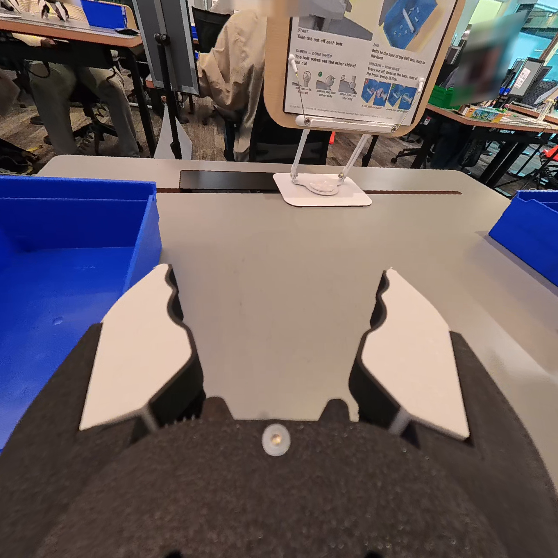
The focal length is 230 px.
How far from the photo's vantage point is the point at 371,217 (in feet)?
1.743

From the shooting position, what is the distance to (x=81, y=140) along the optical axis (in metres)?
2.272

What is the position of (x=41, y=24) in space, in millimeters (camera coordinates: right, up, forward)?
(-1123, 1203, 1108)

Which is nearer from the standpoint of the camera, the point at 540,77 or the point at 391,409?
the point at 391,409

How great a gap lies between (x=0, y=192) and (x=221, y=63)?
4.058 ft

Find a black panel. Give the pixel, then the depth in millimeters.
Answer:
(226, 179), 565 millimeters

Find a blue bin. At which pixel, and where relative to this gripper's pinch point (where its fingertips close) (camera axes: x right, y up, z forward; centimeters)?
[60,271], offset (-29.3, 0.0, 17.1)

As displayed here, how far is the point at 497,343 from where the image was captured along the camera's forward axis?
1.088ft

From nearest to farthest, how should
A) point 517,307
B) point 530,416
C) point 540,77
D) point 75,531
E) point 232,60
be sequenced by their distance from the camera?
point 75,531 → point 530,416 → point 517,307 → point 232,60 → point 540,77

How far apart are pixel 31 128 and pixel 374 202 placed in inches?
141.25

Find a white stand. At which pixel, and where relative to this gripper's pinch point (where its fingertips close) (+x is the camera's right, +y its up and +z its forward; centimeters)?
(323, 190), offset (10.8, 20.7, 42.9)

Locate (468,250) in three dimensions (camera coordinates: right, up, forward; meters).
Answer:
(0.399, 0.061, 0.492)

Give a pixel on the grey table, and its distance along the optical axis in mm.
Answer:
(271, 256), 396 mm

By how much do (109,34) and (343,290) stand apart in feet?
5.877

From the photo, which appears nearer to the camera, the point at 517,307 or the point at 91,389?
the point at 91,389

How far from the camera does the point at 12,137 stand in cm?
223.3

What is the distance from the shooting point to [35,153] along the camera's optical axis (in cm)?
205.3

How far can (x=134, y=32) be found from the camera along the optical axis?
1.295m

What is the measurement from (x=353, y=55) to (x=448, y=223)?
1.329 feet

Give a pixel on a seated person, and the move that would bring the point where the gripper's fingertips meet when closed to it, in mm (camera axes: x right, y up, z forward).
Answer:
(241, 75), offset (-170, 922, 929)

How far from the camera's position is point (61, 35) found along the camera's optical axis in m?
1.104

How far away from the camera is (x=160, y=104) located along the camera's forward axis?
2.654m
